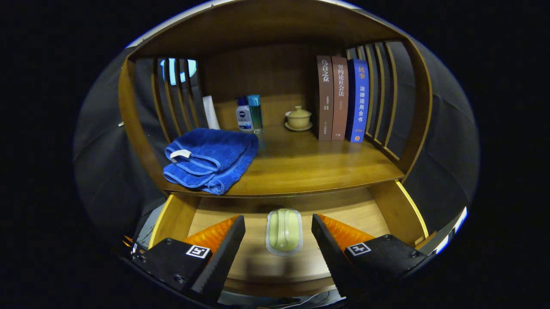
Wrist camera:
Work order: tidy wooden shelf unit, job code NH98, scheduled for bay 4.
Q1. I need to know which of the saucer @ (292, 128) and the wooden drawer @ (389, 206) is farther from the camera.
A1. The saucer

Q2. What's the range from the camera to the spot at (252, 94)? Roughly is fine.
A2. Approx. 426 millimeters

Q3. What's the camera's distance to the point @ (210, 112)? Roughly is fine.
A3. Approx. 381 millimeters

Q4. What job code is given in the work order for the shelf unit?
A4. The job code is NH98.

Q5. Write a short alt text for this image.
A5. Fisheye view of a gripper in front of a wooden shelf with an open drawer.

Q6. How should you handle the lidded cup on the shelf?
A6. Gently, keeping it upright.

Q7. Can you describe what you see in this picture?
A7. A wooden shelf unit holds a blue towel, some bottles, a lidded cup and a few upright books, with a pale green item in an open drawer below, between two gripper fingers.

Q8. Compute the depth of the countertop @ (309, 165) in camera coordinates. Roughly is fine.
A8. Approx. 279 millimeters

